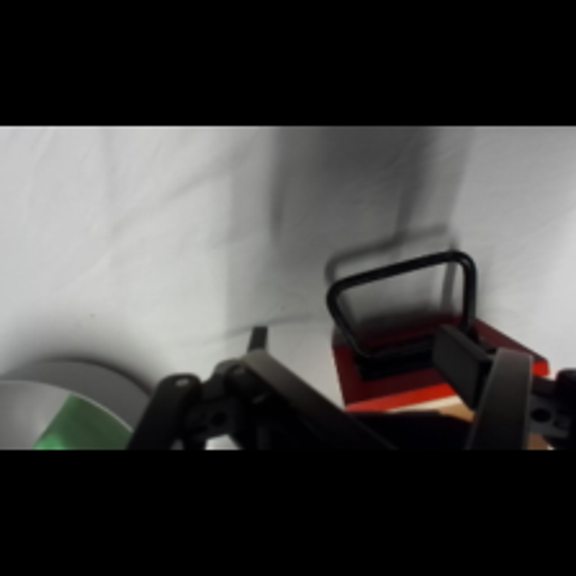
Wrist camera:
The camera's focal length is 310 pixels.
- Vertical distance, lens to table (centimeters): 24.2
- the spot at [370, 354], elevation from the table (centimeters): 2.9
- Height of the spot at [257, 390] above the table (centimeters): 15.8
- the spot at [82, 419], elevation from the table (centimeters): 4.5
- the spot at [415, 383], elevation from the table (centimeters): 6.6
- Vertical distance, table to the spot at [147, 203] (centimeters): 0.0
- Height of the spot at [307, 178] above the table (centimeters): 0.0
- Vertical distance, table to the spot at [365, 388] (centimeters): 6.1
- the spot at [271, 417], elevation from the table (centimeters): 16.5
